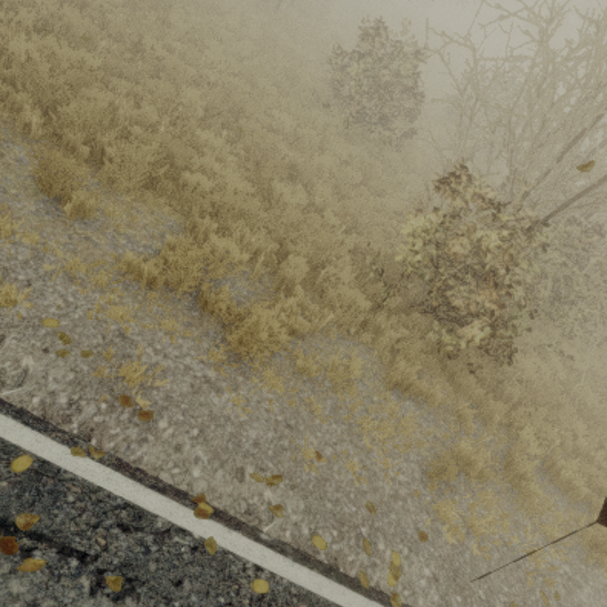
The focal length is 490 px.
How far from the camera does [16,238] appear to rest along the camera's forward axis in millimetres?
5234

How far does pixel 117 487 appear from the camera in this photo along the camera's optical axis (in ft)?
13.1

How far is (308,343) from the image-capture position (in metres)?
6.49

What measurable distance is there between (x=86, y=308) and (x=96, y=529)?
2270mm

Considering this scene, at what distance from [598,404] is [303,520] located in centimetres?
684

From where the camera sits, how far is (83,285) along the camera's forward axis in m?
5.31

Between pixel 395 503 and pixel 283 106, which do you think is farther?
pixel 283 106

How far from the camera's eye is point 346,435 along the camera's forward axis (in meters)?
5.76

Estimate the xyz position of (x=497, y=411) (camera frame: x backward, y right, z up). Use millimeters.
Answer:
(-7237, 2869, -1572)

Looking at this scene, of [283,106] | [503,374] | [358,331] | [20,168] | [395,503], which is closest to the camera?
[395,503]

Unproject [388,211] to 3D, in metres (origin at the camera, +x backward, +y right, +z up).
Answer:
(-10.42, 1.83, 2.00)

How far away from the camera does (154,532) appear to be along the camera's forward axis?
153 inches

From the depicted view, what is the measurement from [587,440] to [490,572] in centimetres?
434

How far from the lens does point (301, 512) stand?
15.7ft

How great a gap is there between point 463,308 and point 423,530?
10.3 feet

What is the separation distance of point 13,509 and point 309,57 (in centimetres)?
1452

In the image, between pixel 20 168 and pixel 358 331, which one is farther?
pixel 358 331

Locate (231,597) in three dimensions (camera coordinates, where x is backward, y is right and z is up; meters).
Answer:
(-3.85, -0.54, -2.22)

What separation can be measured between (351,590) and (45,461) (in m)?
2.77

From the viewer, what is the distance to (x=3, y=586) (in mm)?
3214

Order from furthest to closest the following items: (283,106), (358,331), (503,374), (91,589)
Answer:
(283,106)
(503,374)
(358,331)
(91,589)

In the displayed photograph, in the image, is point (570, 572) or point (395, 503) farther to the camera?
point (570, 572)

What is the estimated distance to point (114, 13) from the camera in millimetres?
10262
